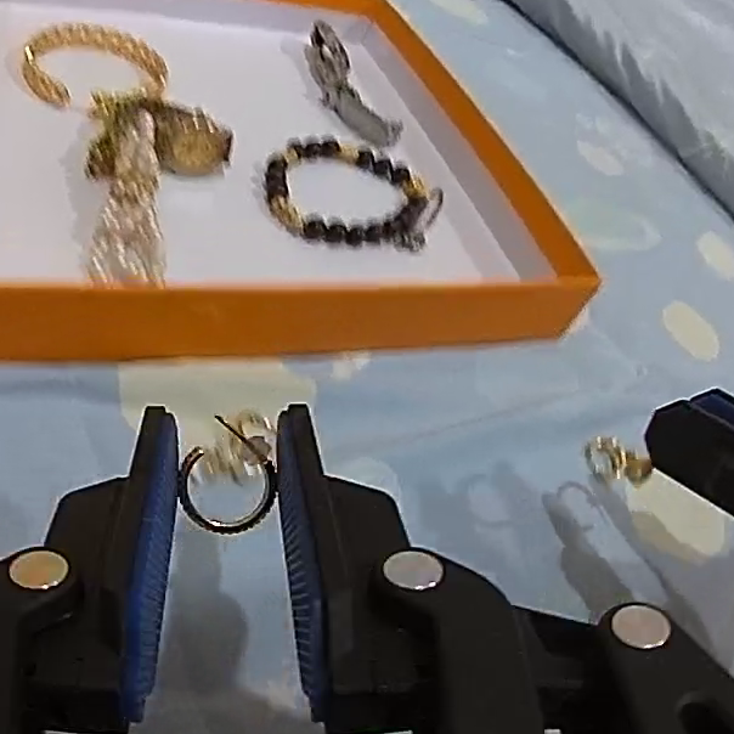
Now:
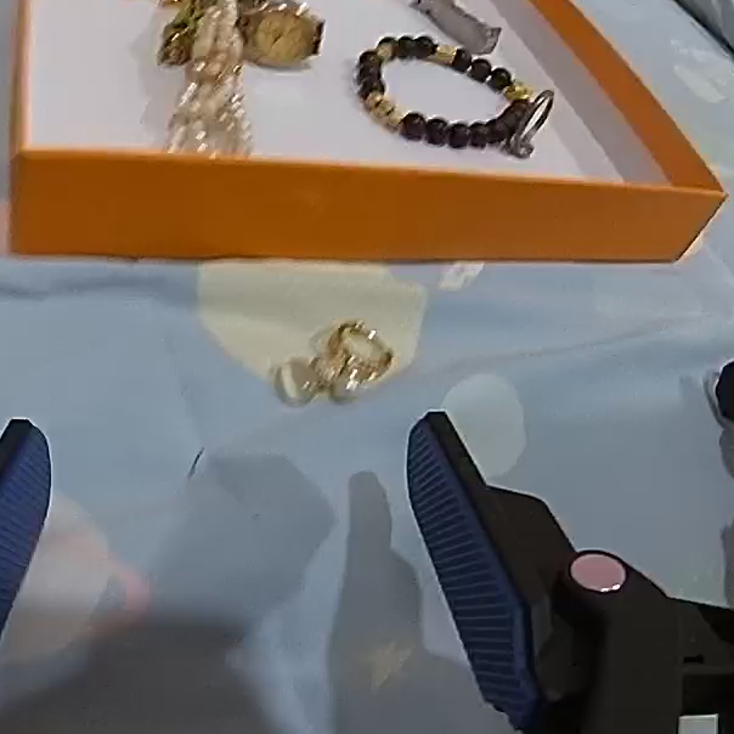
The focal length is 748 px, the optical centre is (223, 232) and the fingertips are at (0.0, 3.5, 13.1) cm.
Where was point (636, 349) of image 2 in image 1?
[513, 426]
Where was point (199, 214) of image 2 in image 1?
[118, 327]
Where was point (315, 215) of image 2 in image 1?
[218, 324]
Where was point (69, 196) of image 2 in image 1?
[9, 319]
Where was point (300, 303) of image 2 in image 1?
[206, 396]
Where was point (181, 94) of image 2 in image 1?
[104, 209]
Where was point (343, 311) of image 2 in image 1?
[243, 402]
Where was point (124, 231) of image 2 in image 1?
[55, 341]
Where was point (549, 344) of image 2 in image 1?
[431, 425]
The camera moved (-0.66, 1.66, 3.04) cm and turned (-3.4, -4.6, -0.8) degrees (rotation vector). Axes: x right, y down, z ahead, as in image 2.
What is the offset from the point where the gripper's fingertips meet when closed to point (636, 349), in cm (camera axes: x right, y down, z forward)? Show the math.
Same point in image 1: (513, 426)
Lens distortion: too large to triangulate
Depth ≈ 18.4 cm
Right of the camera ≈ 11.5 cm
Down from the camera ≈ 3.3 cm
From the fingertips = (right, down, depth) − fingertips = (11.5, 3.3, 18.4) − (0.0, 3.5, 13.1) = (11.5, -0.2, 5.3) cm
Between the fingers? no
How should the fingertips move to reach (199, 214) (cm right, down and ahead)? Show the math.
Same point in image 1: (118, 327)
Lens distortion: small
With the camera's turn undone = (118, 327) rotated by (3.4, 4.6, 0.8) degrees = (178, 281)
Shift in y = 281 − 214 = 67 px
Pixels from centre = 281 − 232 = 49 px
Depth = (focal length × move down − pixels from centre × move ahead) ÷ shift = (748 × 1.66 − 49 × 3.04) ÷ 67 = (1241.68 − 148.96) ÷ 67 = 1092.72 ÷ 67 = 16.3 cm
Right of the camera = (x − centre x) × depth ÷ focal length = (199 − 223) × 16.3 ÷ 748 = -0.5 cm
Down from the camera = (y − centre y) × depth ÷ focal length = (214 − 232) × 16.3 ÷ 748 = -0.4 cm
From the fingertips = (right, down, depth) − fingertips = (-0.5, -0.4, 16.3) − (0.0, 3.5, 13.1) = (-0.5, -3.9, 3.2) cm
Between the fingers? no
